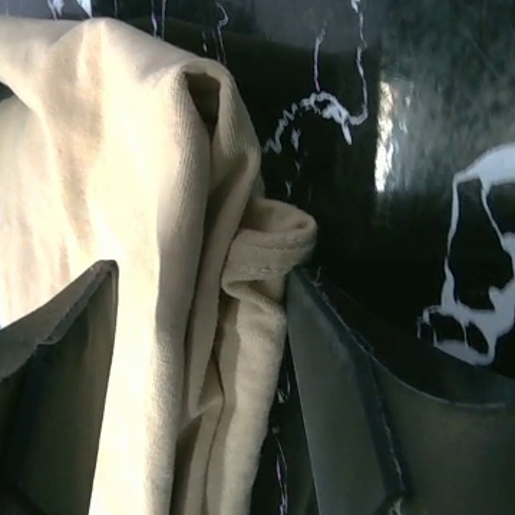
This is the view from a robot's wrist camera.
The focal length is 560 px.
[INFO] fingertips to the tan cloth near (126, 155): 5 centimeters
